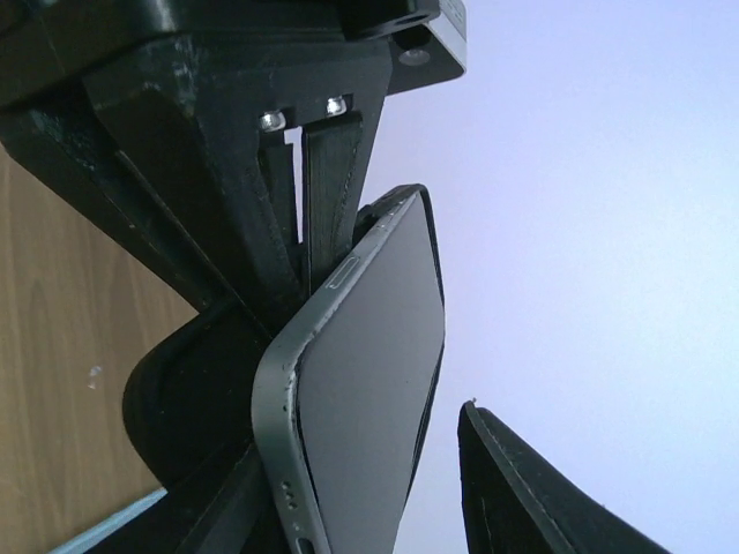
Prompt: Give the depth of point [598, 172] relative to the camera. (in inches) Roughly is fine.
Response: 18

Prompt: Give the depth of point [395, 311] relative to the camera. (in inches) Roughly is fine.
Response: 5

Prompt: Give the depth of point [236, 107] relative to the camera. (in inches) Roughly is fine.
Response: 3

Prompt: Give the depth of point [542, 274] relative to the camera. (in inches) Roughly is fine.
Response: 19

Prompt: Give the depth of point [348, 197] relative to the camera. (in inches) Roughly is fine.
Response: 4

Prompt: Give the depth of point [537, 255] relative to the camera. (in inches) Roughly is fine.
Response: 19

